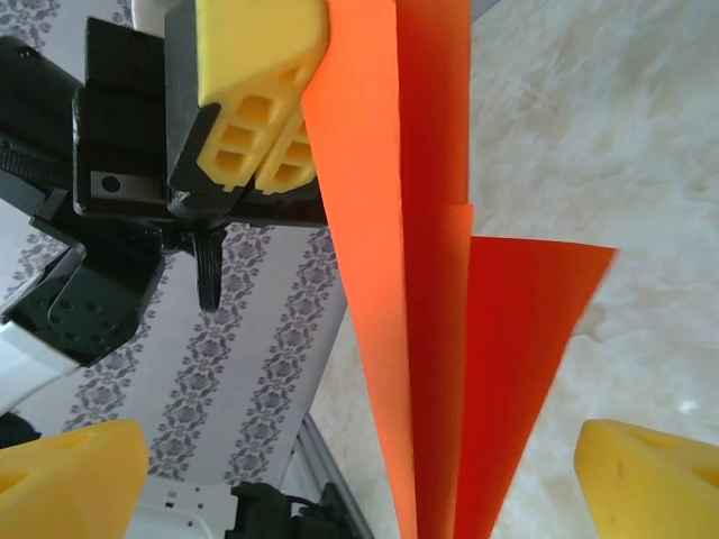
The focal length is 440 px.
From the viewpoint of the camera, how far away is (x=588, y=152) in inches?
14.34

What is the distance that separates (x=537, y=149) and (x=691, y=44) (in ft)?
0.467

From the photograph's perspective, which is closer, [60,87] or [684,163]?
[60,87]

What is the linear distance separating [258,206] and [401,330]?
3.57 inches

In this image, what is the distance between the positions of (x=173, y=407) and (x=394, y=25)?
78.7cm

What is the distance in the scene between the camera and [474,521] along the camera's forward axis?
0.314 feet

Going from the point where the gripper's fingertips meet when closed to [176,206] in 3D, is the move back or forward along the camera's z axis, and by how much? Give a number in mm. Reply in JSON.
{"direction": "forward", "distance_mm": 47}

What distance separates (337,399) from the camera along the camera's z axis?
0.673 meters

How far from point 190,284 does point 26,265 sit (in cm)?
21.9

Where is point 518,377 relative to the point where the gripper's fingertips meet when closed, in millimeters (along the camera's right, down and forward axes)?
(34, -13, 4)

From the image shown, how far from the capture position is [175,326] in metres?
0.723

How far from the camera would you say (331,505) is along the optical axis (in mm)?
526

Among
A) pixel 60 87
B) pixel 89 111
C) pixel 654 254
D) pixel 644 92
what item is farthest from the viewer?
pixel 644 92

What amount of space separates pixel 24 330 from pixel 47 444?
0.223 m

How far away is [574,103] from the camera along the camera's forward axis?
400 mm

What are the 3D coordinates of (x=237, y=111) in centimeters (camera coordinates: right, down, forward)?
(-2.9, -3.9, 10.6)

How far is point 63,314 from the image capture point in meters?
0.245

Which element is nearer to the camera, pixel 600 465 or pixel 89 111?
pixel 600 465

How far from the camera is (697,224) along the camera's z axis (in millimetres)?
261

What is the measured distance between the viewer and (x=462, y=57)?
0.252ft

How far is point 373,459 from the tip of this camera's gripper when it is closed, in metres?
0.456

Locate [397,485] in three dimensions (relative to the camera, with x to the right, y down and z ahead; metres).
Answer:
(0.008, 0.045, 0.094)

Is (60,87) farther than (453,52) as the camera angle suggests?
Yes

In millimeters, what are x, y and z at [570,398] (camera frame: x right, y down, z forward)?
(144, 85, 301)

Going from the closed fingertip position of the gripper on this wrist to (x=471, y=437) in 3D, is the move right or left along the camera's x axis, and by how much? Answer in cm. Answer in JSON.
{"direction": "right", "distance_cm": 2.4}

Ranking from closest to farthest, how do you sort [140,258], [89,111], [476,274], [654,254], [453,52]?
[453,52] < [476,274] < [89,111] < [140,258] < [654,254]

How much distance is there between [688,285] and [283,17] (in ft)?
0.881
